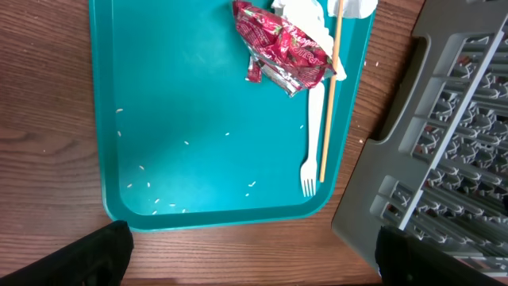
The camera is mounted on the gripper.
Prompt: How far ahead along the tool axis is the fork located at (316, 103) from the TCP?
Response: Roughly 0.250m ahead of the tips.

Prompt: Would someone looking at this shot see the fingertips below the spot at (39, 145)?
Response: Yes.

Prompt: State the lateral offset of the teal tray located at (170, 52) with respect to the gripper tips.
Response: Roughly 0.088m to the left for the teal tray located at (170, 52).

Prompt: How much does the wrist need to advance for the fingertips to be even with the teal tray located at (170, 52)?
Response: 0.209m more.

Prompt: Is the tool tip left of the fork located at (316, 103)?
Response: Yes

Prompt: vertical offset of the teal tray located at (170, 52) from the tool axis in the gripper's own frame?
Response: That's 0.039m up, gripper frame.

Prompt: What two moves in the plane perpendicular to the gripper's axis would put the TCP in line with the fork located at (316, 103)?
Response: To line the gripper up with the fork located at (316, 103) in its own frame, it should move 0.079m to the right and 0.028m down.

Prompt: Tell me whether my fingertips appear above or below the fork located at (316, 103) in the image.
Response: The fingertips appear below the fork located at (316, 103) in the image.

